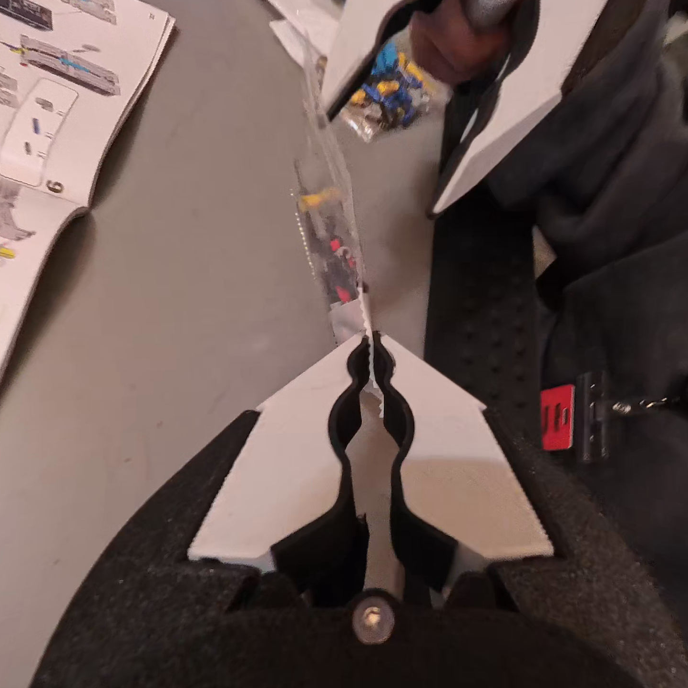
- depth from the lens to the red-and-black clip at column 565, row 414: 27.6 centimetres
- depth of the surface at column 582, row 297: 31.5 centimetres
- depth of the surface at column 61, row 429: 19.1 centimetres
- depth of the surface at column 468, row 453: 7.9 centimetres
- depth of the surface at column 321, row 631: 4.8 centimetres
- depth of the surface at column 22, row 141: 23.1 centimetres
